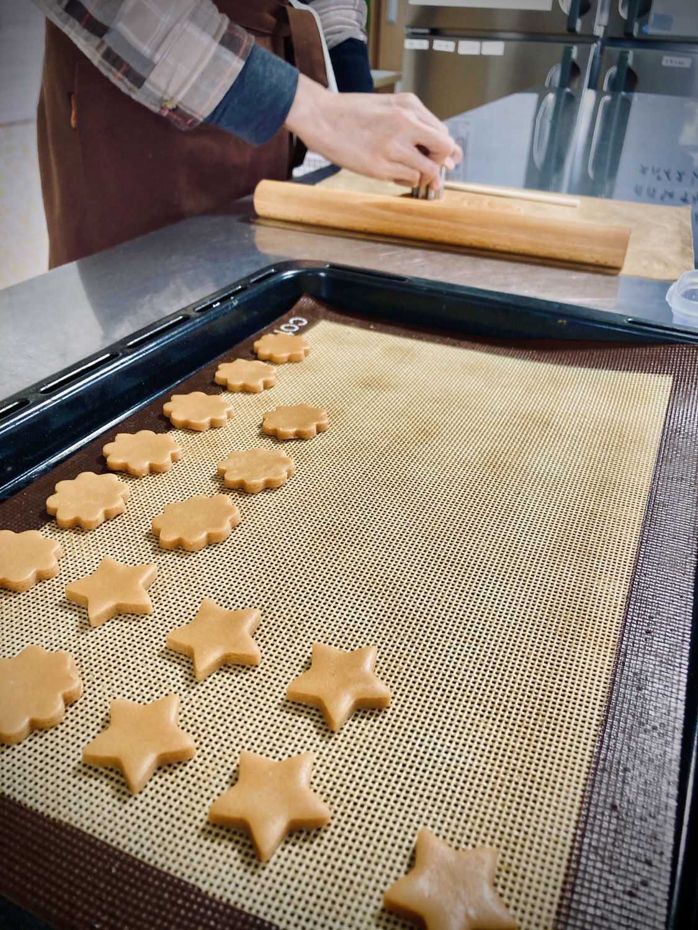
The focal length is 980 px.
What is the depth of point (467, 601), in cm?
53.2
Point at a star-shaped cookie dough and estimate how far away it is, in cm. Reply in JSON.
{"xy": [271, 801], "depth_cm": 46.0}
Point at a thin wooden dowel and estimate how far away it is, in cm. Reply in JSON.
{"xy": [514, 193], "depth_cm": 97.1}
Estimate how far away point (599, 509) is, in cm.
58.1
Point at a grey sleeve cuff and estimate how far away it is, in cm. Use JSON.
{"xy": [257, 98], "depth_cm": 82.1}
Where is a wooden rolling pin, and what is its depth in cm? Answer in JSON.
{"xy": [447, 222], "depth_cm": 85.7}
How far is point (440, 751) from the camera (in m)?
0.478
